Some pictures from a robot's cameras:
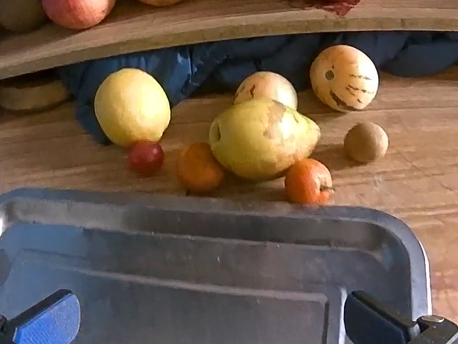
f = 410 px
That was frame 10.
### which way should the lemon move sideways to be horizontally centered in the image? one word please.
right

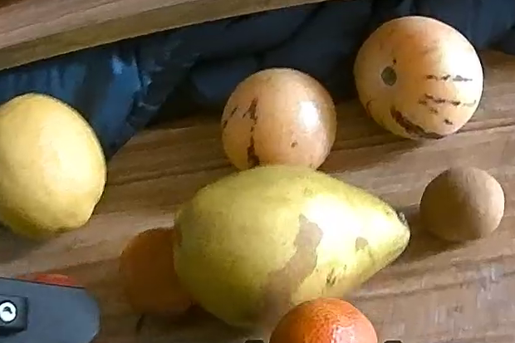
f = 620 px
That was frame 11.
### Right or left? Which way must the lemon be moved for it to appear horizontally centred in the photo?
right

